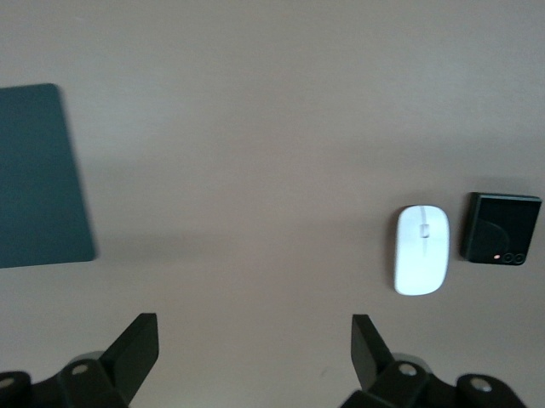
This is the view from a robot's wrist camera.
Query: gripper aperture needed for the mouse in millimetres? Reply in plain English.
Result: I'd say 60 mm.
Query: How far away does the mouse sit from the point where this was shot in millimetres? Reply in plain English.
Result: 374 mm from the camera.
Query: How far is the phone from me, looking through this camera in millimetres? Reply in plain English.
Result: The phone sits about 381 mm away.
